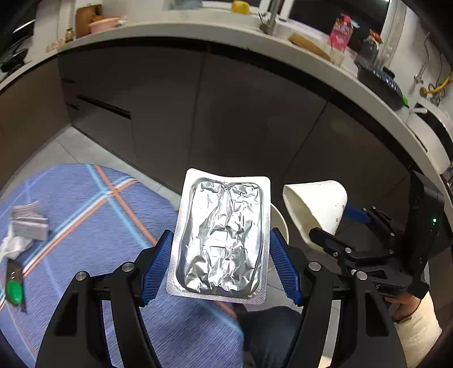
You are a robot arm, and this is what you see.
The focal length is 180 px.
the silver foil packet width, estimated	7 cm
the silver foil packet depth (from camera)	11 cm
